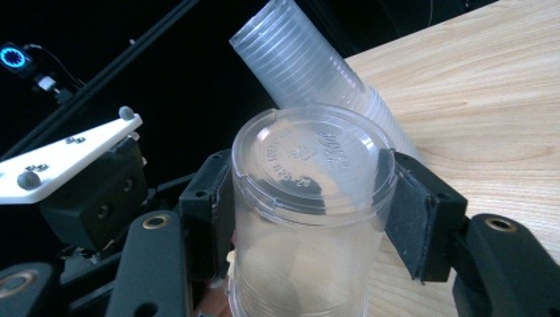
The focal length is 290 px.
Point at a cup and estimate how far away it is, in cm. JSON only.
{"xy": [313, 161], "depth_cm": 9.2}
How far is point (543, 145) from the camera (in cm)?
19.5
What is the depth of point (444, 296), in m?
0.172
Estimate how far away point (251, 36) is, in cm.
18.5
